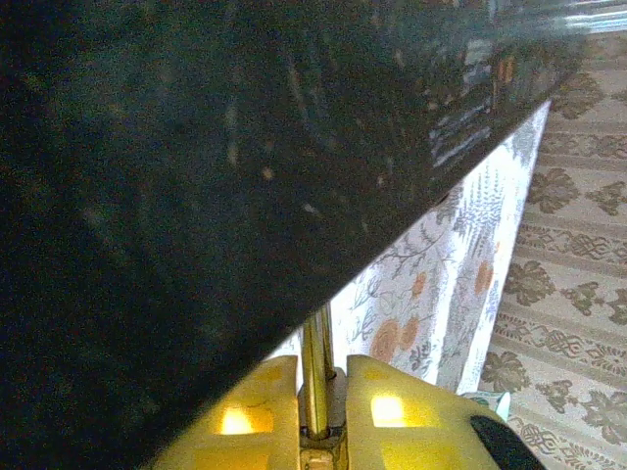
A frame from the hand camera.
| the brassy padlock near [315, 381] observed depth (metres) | 0.080 |
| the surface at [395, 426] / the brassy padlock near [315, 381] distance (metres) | 0.023 |
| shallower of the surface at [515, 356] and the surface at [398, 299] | surface at [398, 299] |
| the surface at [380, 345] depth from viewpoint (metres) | 0.254 |
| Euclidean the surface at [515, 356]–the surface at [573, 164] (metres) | 0.295 |
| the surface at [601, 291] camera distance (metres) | 0.512 |
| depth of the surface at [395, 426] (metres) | 0.061 |
